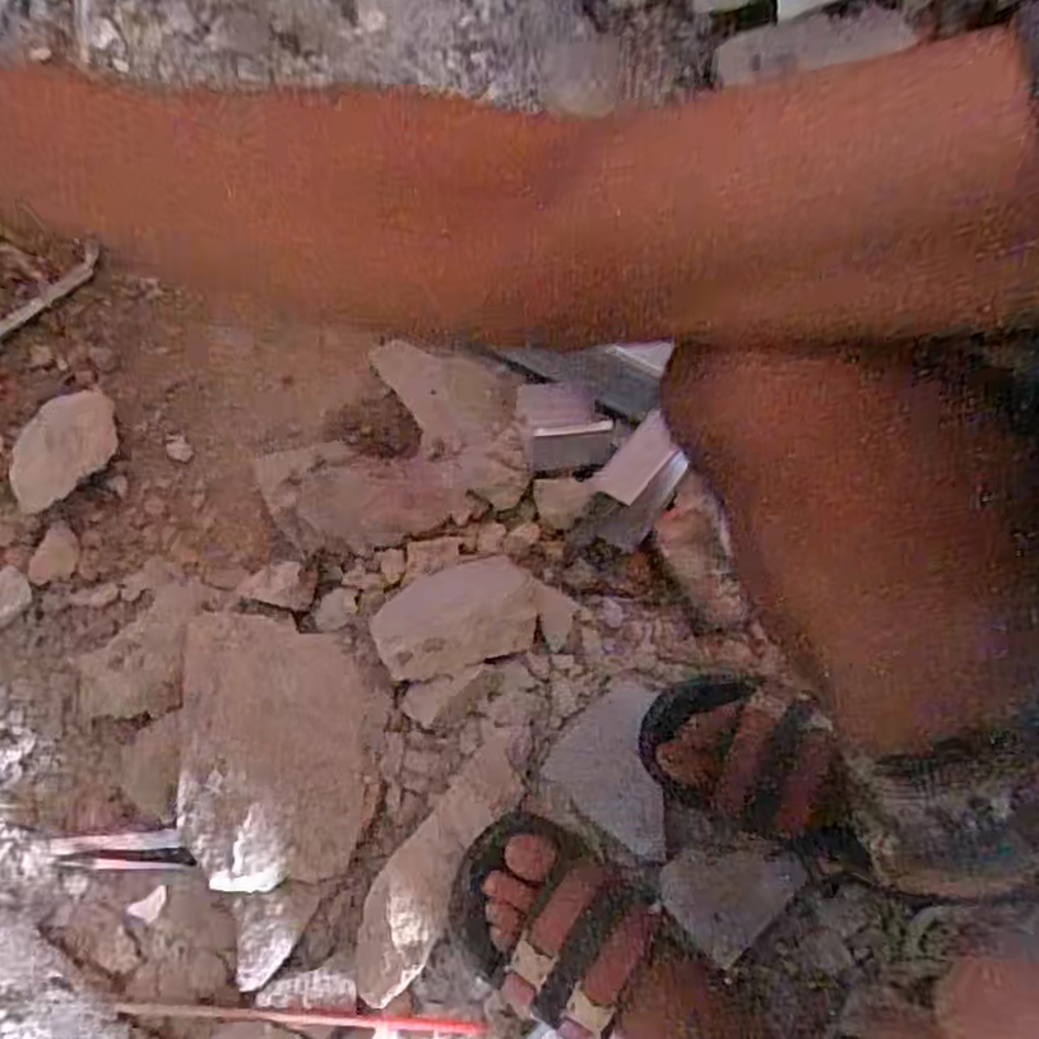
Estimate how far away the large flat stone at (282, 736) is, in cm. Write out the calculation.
Edge pixels: (263, 616), (263, 893)
True size ≈ 20.3 cm
Size in the image = 893 − 616 = 277 px
Focal length ≈ 800 px
Distance = focal length × true size ÷ size in the image = 800 × 20.3 ÷ 277 = 58.6 cm
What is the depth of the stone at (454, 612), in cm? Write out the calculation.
Edge pixels: (371, 641), (539, 585)
True size ≈ 13.5 cm
Size in the image = √((539 − 371)² + (641 − 585)²) = 177 px
Distance = focal length × true size ÷ size in the image = 800 × 13.5 ÷ 177 = 61.0 cm
